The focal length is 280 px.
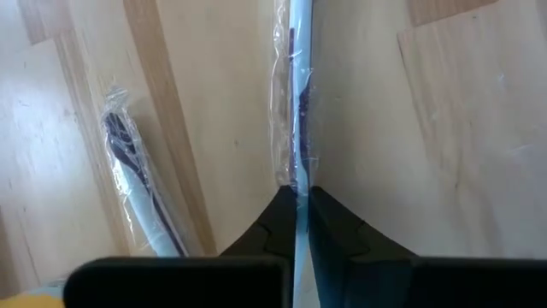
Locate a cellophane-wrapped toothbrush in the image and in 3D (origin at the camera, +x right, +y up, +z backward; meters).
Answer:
[297,94], at (0.008, 0.023, -0.103)

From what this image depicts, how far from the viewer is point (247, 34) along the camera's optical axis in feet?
0.343

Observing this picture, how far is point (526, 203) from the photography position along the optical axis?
3.56 inches

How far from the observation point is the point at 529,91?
88 millimetres

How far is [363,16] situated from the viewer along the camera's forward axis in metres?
0.096

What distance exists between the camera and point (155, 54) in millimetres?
113

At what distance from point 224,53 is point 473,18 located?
0.284 feet

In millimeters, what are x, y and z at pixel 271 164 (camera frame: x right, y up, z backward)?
(-2, -3, -107)

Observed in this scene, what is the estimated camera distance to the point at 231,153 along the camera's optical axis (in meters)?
0.110

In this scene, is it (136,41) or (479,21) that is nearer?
(479,21)

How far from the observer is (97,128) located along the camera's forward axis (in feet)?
0.398

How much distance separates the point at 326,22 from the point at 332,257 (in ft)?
0.258

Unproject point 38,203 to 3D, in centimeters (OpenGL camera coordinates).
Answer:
(-11.5, -2.3, -13.3)

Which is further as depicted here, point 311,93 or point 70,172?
point 70,172

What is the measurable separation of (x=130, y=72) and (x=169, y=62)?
0.74 inches

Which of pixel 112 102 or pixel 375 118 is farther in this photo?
pixel 112 102

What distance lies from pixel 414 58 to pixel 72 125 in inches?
5.66

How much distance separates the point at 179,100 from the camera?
0.113 m
